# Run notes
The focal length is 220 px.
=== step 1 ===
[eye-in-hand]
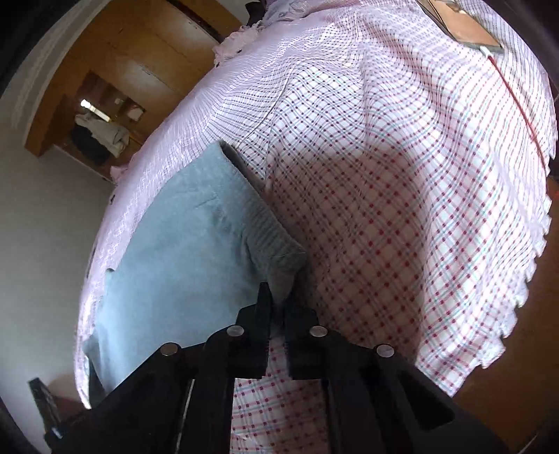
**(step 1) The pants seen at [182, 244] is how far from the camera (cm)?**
17.6

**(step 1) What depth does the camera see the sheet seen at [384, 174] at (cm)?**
10.5

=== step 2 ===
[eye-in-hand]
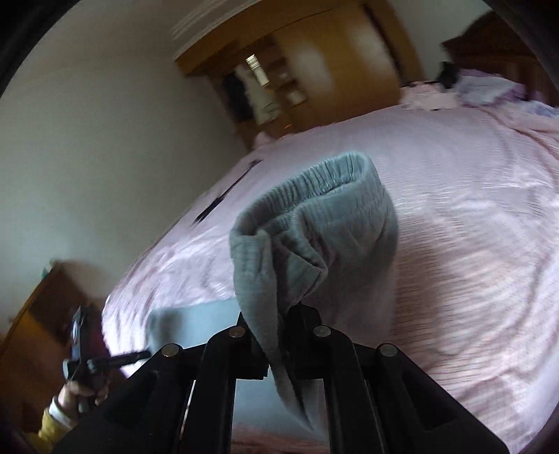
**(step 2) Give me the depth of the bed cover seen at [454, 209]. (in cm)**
27.2

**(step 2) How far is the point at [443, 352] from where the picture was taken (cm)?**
14.2

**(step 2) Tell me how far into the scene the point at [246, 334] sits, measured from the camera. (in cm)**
7.7

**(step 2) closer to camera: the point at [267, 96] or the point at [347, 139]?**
point at [347, 139]

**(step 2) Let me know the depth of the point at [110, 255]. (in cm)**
143.7

